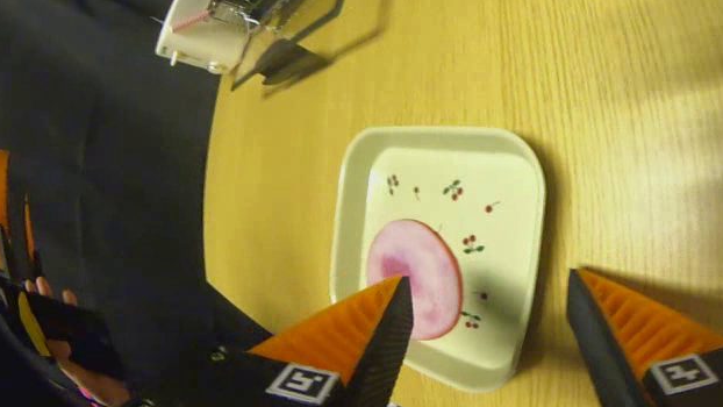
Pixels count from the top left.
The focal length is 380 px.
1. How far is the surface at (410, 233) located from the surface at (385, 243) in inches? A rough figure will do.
It comes to 1 inch.
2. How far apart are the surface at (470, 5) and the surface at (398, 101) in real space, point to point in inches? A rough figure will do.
Straight line: 3 inches.
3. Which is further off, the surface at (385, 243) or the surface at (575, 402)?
Farther: the surface at (385, 243)
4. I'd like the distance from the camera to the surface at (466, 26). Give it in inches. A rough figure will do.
Roughly 7 inches.
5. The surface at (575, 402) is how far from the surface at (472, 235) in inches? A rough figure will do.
I get 4 inches.
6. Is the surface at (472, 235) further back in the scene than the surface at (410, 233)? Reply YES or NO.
NO
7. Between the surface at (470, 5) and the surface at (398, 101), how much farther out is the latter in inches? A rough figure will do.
Looks like 2 inches.
